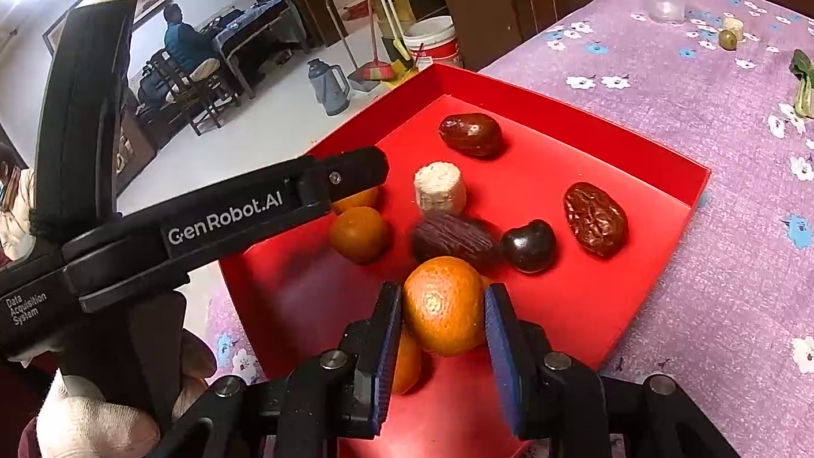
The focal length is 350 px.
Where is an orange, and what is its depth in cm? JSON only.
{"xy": [445, 314], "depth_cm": 11.1}
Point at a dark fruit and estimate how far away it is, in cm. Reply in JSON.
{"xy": [528, 246], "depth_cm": 16.7}
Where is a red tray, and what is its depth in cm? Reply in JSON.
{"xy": [445, 439], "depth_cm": 13.3}
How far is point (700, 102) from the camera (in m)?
0.232
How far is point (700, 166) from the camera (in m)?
0.155
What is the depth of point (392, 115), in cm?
28.6
